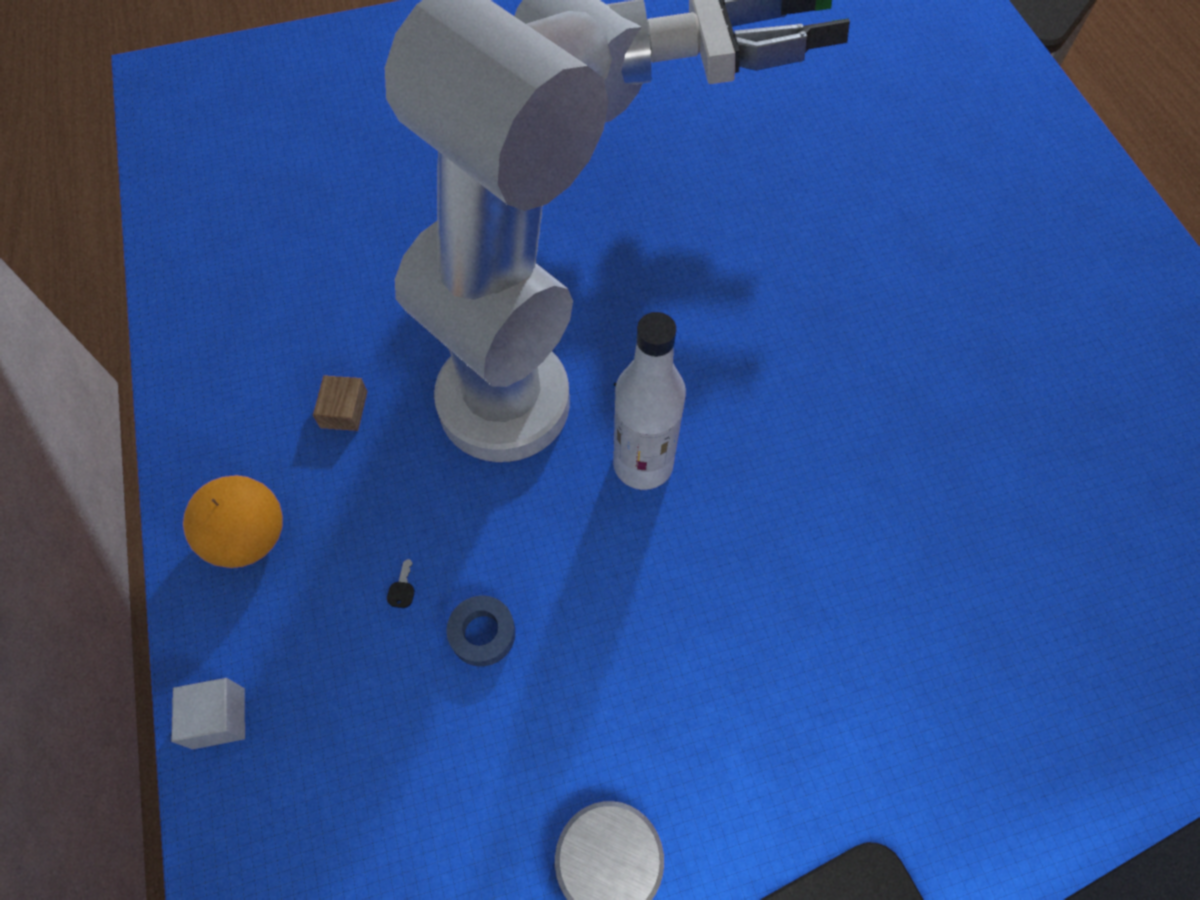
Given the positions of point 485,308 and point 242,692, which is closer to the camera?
point 485,308

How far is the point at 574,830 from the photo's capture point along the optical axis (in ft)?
2.25

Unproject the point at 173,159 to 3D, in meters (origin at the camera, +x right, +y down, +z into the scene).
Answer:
(-0.514, -0.350, 1.056)

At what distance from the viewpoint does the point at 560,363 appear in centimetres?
88.6

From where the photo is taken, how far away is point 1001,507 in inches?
33.46

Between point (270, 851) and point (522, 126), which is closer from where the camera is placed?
point (522, 126)

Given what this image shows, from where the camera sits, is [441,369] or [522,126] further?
[441,369]

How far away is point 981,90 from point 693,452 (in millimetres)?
645

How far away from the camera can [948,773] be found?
29.11 inches

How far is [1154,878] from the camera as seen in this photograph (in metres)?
0.53

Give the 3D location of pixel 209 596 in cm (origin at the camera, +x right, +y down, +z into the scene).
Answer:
(-36.1, 13.5, 80.9)

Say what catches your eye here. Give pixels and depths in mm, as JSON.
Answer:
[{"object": "block", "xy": [340, 403], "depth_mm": 870}]

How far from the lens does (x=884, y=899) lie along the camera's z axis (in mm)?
688

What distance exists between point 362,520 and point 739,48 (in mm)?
593

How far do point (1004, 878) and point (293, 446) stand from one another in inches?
29.25

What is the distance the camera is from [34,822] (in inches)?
42.83

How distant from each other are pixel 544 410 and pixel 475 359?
0.17m

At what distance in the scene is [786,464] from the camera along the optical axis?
2.857ft
